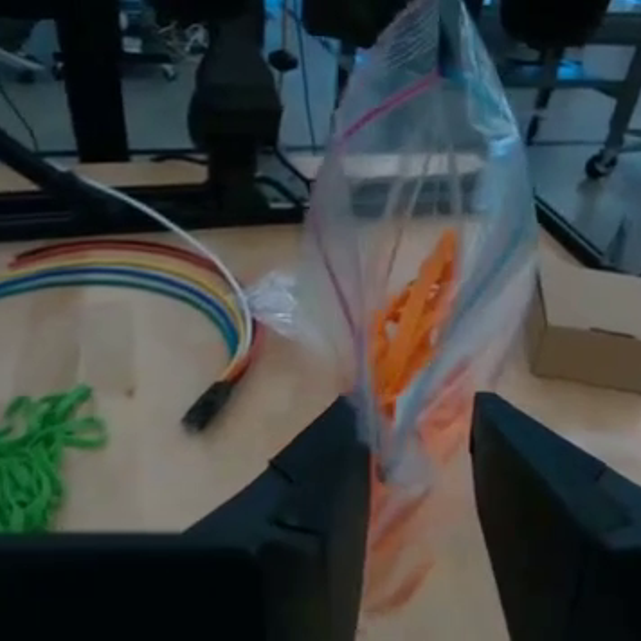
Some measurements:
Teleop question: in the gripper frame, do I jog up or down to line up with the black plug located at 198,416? Down
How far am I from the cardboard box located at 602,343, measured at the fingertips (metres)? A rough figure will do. 0.40 metres
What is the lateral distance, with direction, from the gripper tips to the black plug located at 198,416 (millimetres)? Left: 122 millimetres
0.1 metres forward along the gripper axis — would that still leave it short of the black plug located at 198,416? Yes
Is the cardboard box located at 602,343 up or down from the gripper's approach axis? Down
